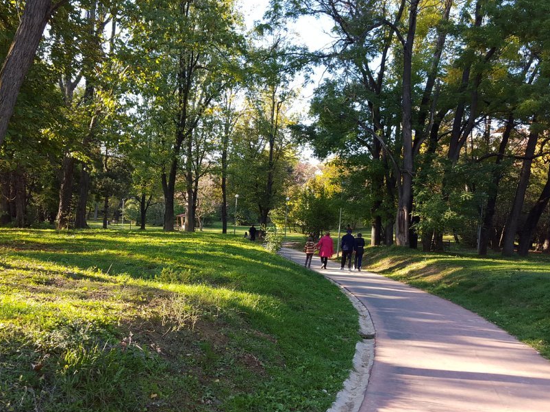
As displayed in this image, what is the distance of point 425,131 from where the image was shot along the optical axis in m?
20.7

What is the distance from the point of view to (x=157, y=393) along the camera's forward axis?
12.1 feet

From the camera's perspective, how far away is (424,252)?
20.2 meters

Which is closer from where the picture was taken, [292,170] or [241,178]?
[241,178]

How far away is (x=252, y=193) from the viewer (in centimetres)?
4096

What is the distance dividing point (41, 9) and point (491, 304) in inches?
475

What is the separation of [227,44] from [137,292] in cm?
1651

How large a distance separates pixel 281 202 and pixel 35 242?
3088 cm

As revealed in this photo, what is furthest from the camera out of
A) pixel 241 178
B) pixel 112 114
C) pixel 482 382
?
pixel 241 178

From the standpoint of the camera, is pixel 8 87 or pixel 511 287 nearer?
pixel 8 87

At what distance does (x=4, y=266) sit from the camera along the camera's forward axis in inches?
296

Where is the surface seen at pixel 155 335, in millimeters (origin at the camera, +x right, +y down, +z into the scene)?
(-1351, 1471, 4583)

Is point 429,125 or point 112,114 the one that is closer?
point 112,114

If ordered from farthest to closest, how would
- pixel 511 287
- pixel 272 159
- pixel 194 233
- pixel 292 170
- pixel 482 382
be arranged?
pixel 292 170, pixel 272 159, pixel 194 233, pixel 511 287, pixel 482 382

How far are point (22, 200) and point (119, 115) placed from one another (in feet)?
50.0

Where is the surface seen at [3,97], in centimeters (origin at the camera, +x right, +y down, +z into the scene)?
(-478, -191, 710)

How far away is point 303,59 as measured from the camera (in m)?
19.8

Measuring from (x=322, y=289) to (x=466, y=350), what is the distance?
5.26 meters

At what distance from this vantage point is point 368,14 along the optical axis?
59.8 feet

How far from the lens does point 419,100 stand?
2327cm

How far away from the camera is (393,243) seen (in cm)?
2560

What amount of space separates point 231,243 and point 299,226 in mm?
16807

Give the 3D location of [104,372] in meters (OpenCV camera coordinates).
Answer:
(-1.47, 1.44, 3.50)
